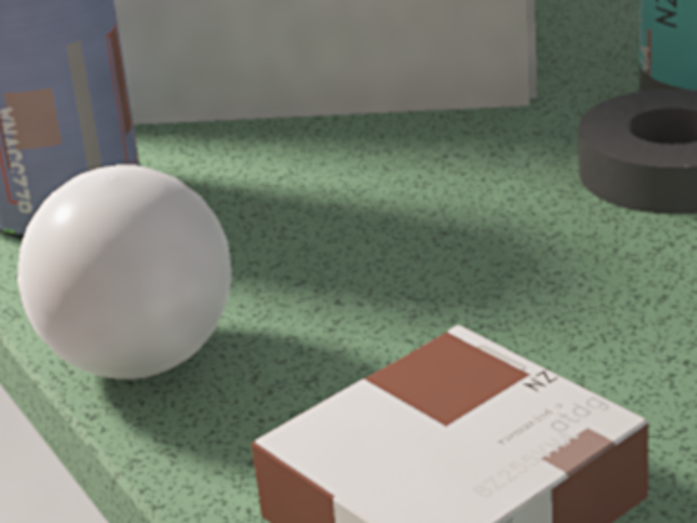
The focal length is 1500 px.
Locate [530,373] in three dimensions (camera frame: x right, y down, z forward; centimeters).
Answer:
(5.0, 3.1, 41.9)

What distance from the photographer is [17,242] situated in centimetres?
56.5

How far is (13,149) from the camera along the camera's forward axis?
54.2 centimetres

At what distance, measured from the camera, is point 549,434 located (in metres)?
0.395

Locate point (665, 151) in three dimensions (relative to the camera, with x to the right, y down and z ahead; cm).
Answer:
(11.3, -4.0, 54.5)

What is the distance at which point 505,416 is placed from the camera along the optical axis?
403mm

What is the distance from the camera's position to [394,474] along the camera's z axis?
38.5 cm

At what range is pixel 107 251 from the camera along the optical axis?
1.437 ft

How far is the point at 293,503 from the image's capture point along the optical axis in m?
0.397

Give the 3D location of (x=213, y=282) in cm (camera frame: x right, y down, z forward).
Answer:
(-4.1, 0.6, 45.5)

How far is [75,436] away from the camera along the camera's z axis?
1.516 ft

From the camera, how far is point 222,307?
1.529 feet
